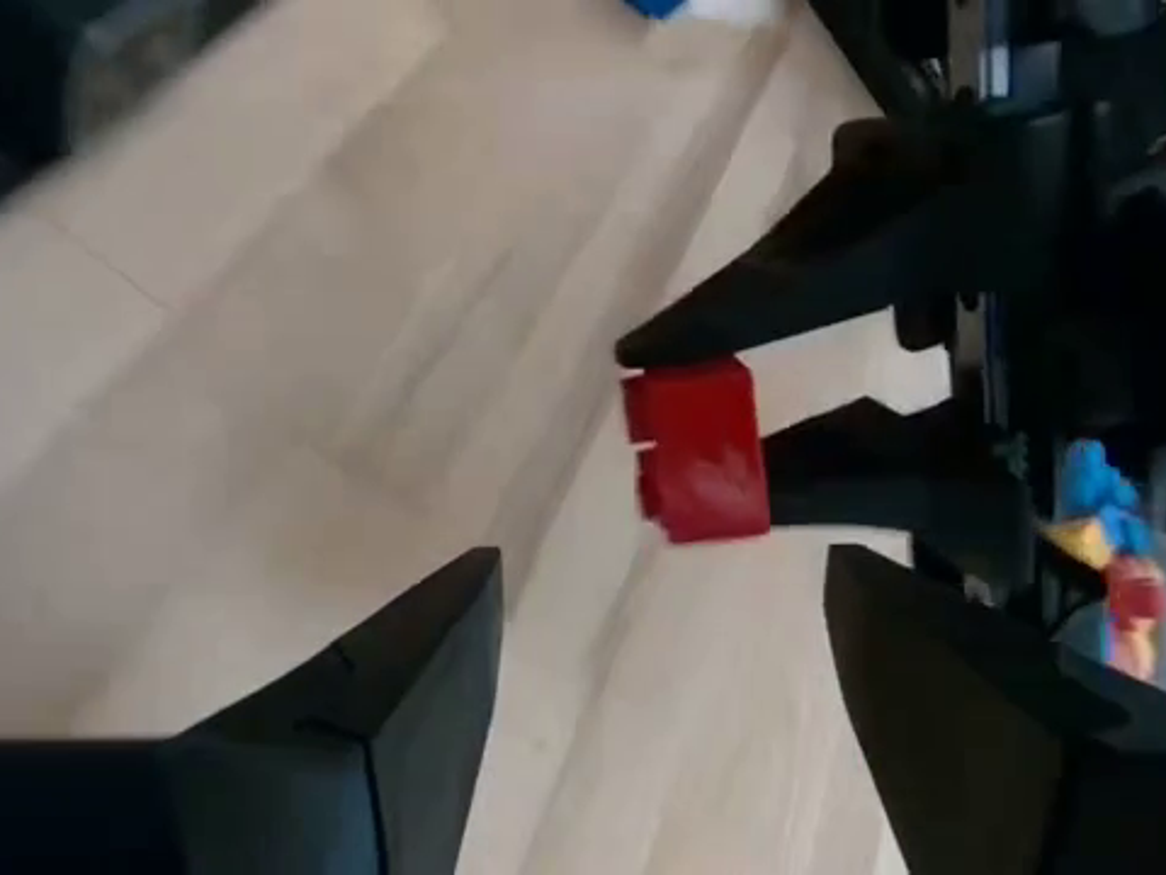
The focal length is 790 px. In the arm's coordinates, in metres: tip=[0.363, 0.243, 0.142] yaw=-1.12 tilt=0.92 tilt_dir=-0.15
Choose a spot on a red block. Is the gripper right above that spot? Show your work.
Red block: at (698, 455)
Spot straight below the gripper: (303, 654)
Gap right in the picture ~ 0.026 m
Gap up in the picture ~ 0.028 m
Picture right, in the arm's axes = (cos(yaw), sin(yaw)) = (cos(-1.12), sin(-1.12)) = (0.436, -0.900)
Picture up, in the arm's axes = (-sin(yaw), cos(yaw)) = (0.900, 0.436)
Move = gap right * picture right + gap up * picture up = 0.026 * (0.436, -0.900) + 0.028 * (0.900, 0.436) = (0.037, -0.011) m
New position = tip + move = (0.363, 0.243) + (0.037, -0.011) = (0.400, 0.232) m
Length of the move = sqrt(0.037**2 + (-0.011)**2) = 0.039 m
Lined up (within 0.02 m)? 0.039 >= 0.02, so no
